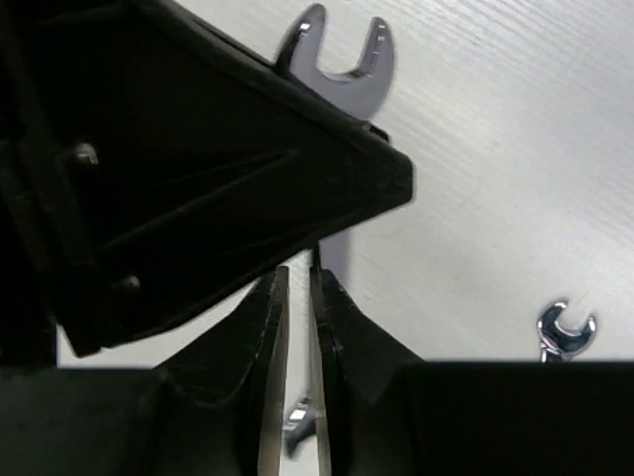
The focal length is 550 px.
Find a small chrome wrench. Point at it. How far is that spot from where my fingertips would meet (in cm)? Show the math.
Where the fingertips would meet: pixel (297, 279), depth ≈ 14.9 cm
Small chrome wrench: pixel (561, 343), depth ≈ 25.3 cm
Forward = object depth - fingertip depth = 25.3 - 14.9 = 10.4 cm
Right of the fingertips ≈ 12.2 cm
Down from the fingertips ≈ 4.4 cm
Straight-line distance = √(forward² + right² + down²) = √(10.4² + 12.2² + 4.4²) = 16.6 cm
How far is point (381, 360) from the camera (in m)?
0.08
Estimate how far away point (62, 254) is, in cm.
9.6
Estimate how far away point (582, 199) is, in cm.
24.4
